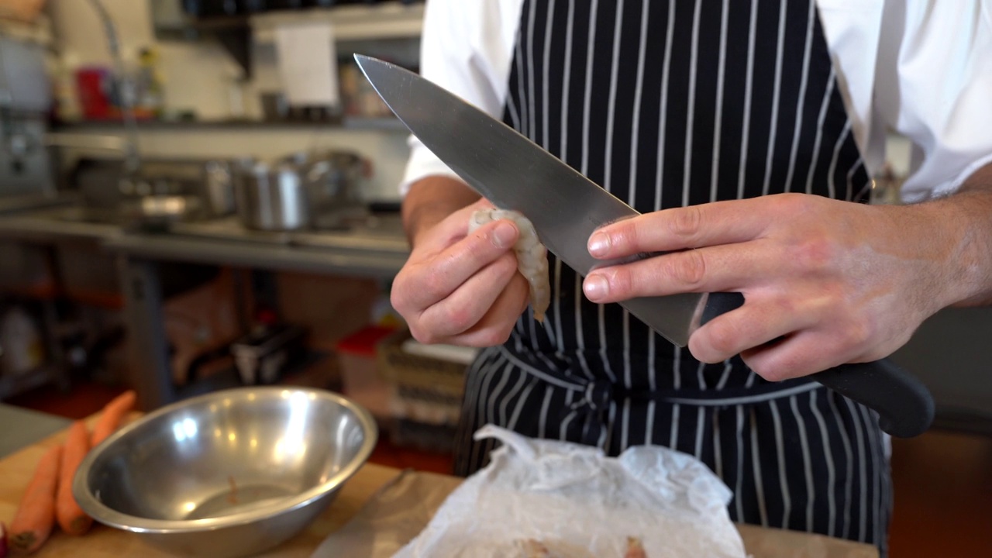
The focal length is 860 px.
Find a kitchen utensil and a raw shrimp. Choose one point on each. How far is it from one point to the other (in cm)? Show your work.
Kitchen utensil: at (594, 209), depth ~ 46.3 cm
Raw shrimp: at (524, 255), depth ~ 50.2 cm
Difference across the image ~ 4.3 cm
Depth difference = 50.2 - 46.3 = 3.9 cm
Total distance = sqrt(difference across the image**2 + depth difference**2) = sqrt(4.3**2 + 3.9**2) = 5.8 cm
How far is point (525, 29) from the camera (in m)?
0.635
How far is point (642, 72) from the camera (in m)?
0.601
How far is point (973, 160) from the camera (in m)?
0.551
